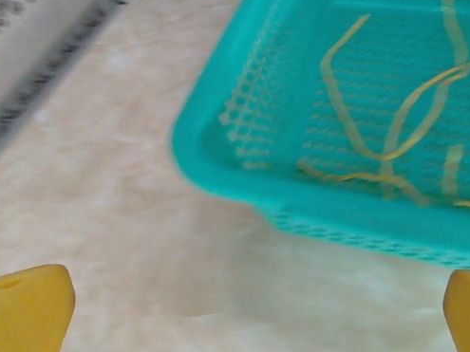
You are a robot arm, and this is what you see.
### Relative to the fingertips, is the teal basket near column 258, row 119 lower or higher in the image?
higher

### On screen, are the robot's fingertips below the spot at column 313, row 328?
no

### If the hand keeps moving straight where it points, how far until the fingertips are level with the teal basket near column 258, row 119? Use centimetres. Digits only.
16.0

